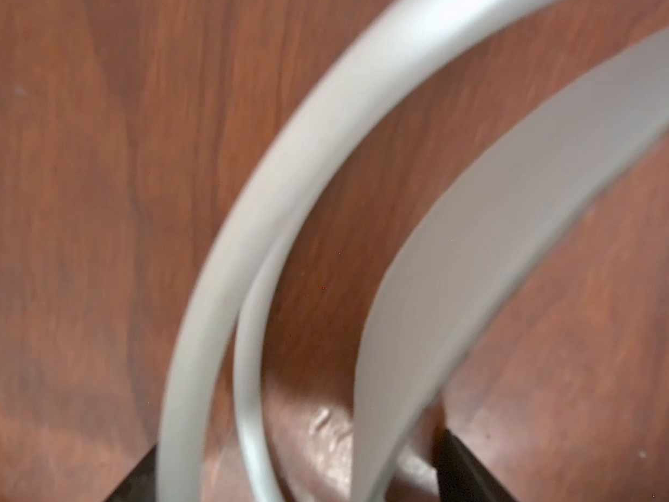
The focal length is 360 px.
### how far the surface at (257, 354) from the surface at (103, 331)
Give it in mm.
Approx. 39 millimeters.

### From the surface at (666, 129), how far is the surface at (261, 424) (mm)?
Approx. 115 millimeters.

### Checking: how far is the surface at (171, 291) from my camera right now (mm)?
Approx. 88 millimeters.

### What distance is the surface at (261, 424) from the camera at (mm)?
Approx. 97 millimeters.

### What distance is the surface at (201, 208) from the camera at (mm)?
Approx. 84 millimeters.

